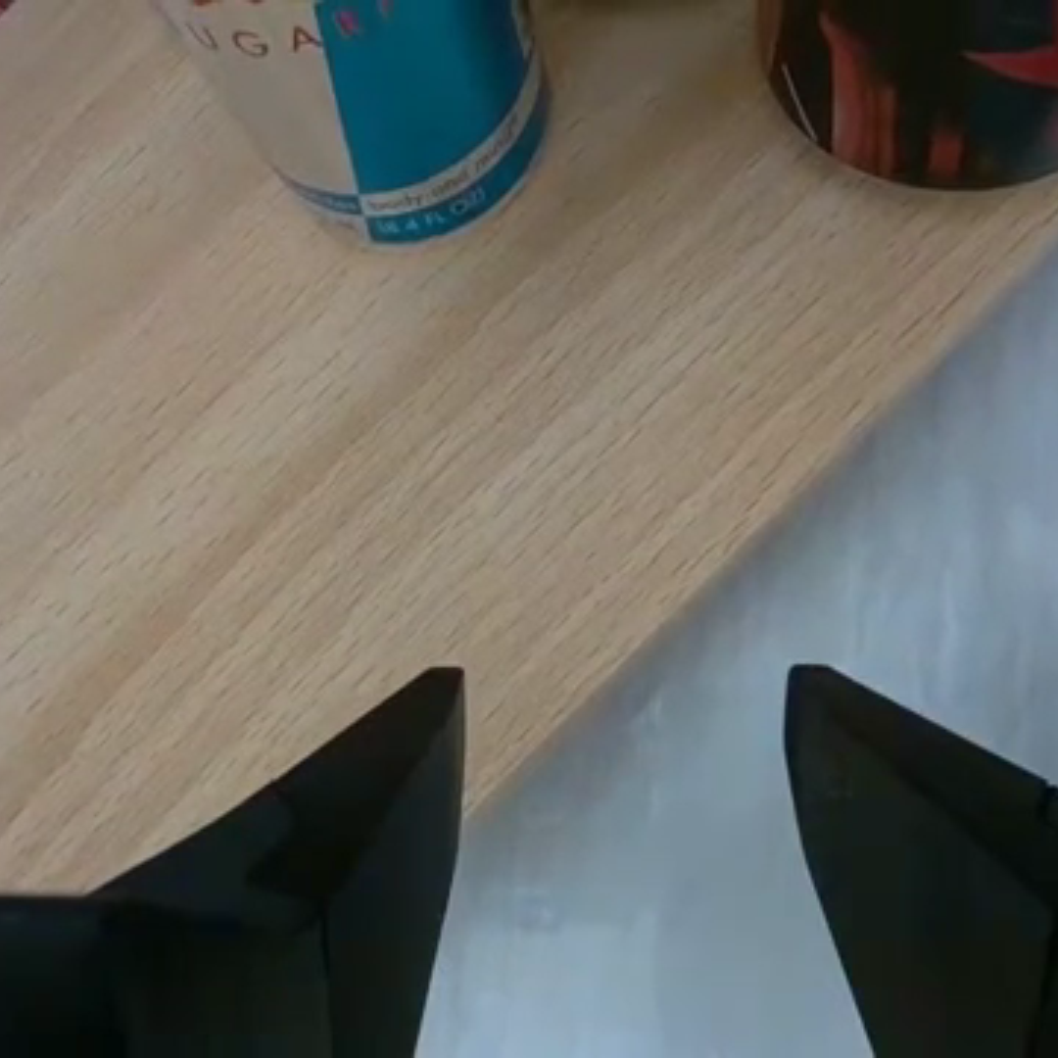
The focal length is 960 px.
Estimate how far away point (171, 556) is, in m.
0.16
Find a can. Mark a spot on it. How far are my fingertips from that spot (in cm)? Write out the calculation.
Where the fingertips would meet: at (620, 706), depth ≈ 11.0 cm
Can: at (383, 92), depth ≈ 13.3 cm
Ahead = object depth − fingertip depth = 13.3 − 11.0 = 2.3 cm
Right of the fingertips ≈ -3.1 cm
Down from the fingertips ≈ -8.2 cm
Distance = √(ahead² + right² + down²) = √(2.3² + (-3.1)² + (-8.2)²) = 9.1 cm
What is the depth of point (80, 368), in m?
0.17
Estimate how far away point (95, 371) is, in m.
0.17
